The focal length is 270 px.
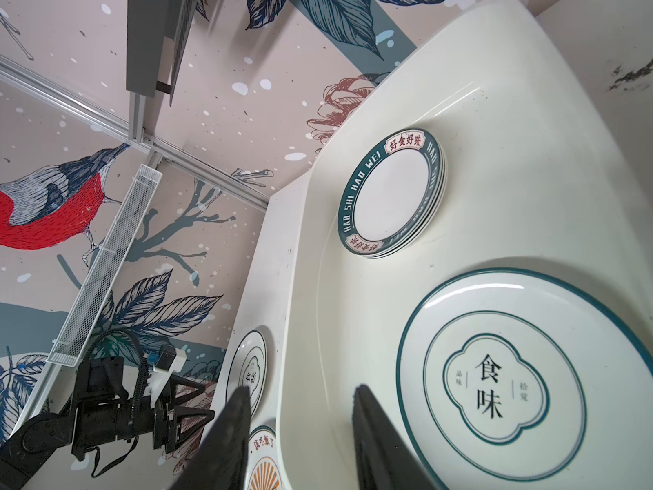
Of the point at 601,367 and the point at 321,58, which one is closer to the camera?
the point at 601,367

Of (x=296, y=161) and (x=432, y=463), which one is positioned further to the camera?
(x=296, y=161)

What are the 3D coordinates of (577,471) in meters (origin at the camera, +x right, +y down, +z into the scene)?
(0.156, 0.133, 0.191)

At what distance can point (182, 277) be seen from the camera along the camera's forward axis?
761 mm

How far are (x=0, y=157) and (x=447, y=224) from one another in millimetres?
931

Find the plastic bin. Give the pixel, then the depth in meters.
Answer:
(525, 106), 0.318 meters

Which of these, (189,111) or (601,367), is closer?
(601,367)

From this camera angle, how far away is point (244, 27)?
1.439ft

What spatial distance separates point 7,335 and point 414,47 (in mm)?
950

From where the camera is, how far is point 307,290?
15.93 inches

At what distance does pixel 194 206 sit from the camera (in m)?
0.81

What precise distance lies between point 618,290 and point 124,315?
868mm

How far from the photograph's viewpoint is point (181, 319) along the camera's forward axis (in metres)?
0.74

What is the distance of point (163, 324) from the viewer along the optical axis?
71.7cm

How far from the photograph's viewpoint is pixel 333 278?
436mm

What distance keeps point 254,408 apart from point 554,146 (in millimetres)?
571

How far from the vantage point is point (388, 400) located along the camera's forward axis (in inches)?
12.51

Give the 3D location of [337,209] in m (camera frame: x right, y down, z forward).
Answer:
(0.016, -0.058, 0.485)
